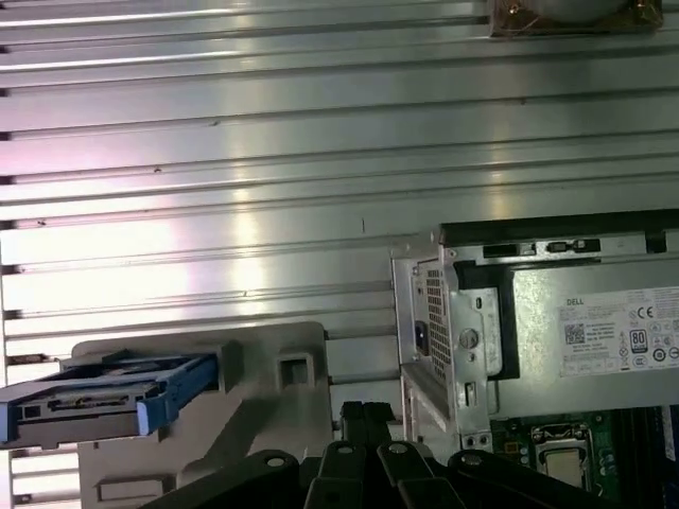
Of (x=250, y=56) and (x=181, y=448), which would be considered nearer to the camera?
(x=181, y=448)

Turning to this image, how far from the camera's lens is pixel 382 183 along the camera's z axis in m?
0.377

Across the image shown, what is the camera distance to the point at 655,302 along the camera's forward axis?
219 mm

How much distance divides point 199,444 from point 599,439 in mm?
342

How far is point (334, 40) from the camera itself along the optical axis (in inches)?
15.02

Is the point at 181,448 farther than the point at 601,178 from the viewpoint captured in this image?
No

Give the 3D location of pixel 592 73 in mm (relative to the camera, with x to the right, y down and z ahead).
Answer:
(236, -174, 385)

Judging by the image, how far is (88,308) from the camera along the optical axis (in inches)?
14.53

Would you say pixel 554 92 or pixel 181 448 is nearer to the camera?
pixel 181 448

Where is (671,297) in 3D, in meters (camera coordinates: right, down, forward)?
(0.176, 0.019, 0.219)

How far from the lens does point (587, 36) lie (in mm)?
387

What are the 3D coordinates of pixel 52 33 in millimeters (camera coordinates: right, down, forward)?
(-259, -207, 378)

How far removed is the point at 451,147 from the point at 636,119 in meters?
0.176

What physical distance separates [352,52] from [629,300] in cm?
30.1

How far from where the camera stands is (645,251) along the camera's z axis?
0.695ft

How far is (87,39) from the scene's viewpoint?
378mm

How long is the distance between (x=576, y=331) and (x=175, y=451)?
322mm

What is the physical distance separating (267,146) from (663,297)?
1.010ft

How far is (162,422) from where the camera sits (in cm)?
21.5

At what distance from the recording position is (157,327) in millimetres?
369

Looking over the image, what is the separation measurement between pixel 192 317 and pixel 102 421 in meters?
0.161
